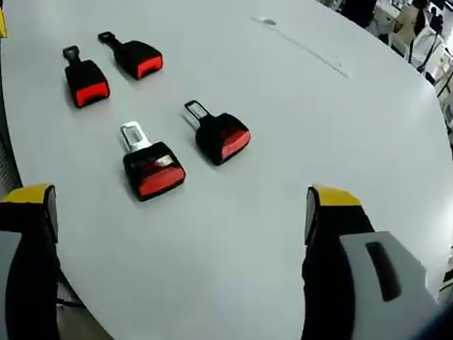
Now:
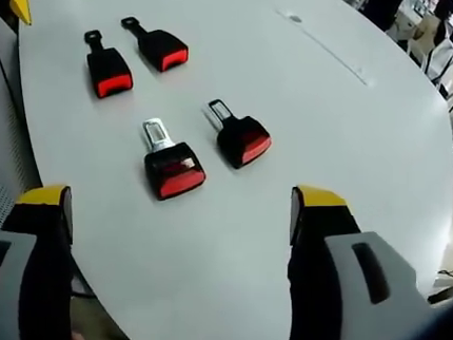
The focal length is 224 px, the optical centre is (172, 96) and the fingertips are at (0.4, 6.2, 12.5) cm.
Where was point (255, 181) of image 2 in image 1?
[237, 176]
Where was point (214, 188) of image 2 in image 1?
[195, 185]
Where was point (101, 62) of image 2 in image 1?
[78, 74]
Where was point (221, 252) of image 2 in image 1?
[208, 250]
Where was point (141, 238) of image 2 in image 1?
[125, 239]
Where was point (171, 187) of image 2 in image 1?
[150, 185]
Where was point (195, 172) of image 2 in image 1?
[173, 169]
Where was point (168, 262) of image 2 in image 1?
[154, 262]
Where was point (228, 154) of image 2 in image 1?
[207, 152]
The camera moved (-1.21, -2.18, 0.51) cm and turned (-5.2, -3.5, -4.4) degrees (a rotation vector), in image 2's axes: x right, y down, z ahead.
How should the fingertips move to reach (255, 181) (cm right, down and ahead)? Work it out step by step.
Same point in image 1: (237, 176)
Lens distortion: too large to triangulate
Depth ≈ 22.4 cm
Right of the camera ≈ 9.2 cm
Down from the camera ≈ 9.3 cm
Offset = (right, down, depth) − fingertips = (9.2, 9.3, 22.4) − (0.4, 6.2, 12.5) = (8.8, 3.1, 9.9) cm
If I closed now, would that point be between the fingertips? no
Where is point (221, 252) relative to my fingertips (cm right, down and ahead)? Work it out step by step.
Same point in image 1: (208, 250)
Lens distortion: too large to triangulate
Depth ≈ 17.0 cm
Right of the camera ≈ 4.6 cm
Down from the camera ≈ 14.7 cm
Offset = (right, down, depth) − fingertips = (4.6, 14.7, 17.0) − (0.4, 6.2, 12.5) = (4.2, 8.5, 4.5) cm
If I closed now, would that point be between the fingertips? no
